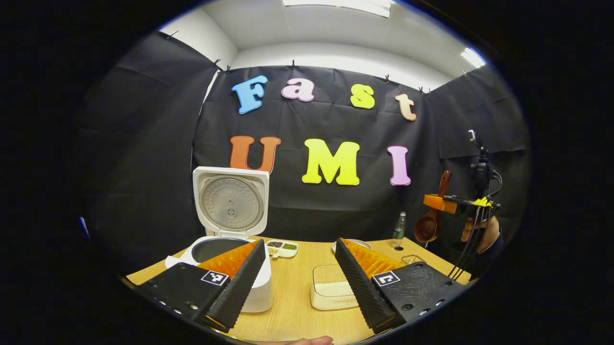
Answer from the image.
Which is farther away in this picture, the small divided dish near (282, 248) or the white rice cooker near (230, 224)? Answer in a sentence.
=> The small divided dish sits farther back.
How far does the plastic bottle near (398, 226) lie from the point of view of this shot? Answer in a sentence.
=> The depth is 591 mm.
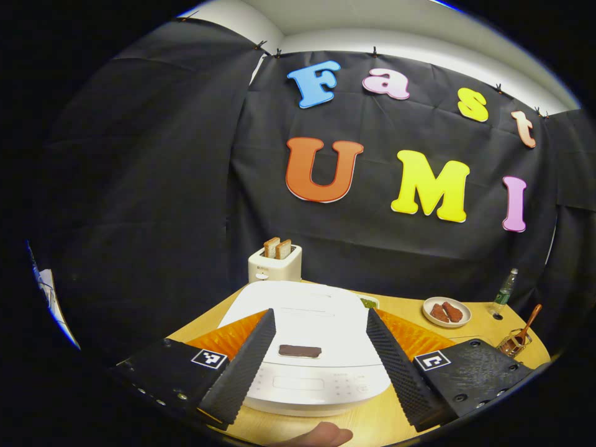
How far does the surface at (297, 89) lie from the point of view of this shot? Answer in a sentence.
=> The depth is 713 mm.
